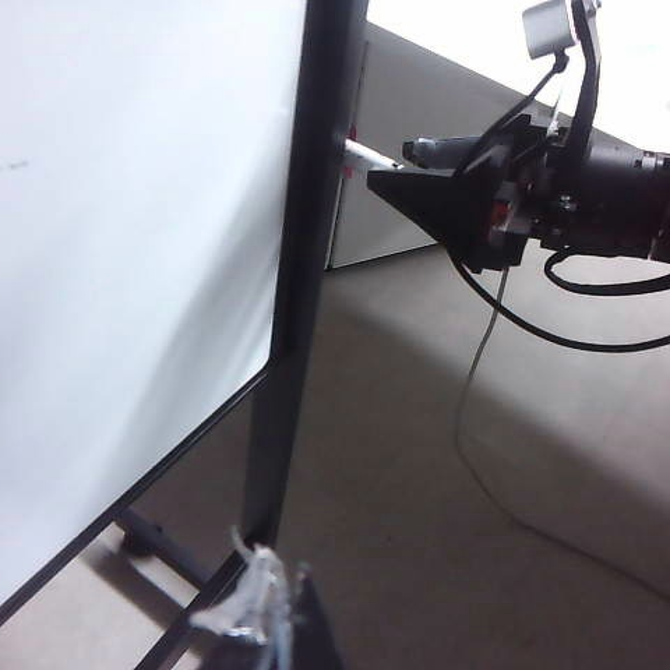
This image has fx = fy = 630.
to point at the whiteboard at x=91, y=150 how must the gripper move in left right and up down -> Pointing the fingers straight at the whiteboard at x=91, y=150 calls for a shift of 9.1 centimetres to the left and 2.3 centimetres up.
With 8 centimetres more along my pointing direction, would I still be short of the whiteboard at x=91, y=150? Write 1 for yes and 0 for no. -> 1
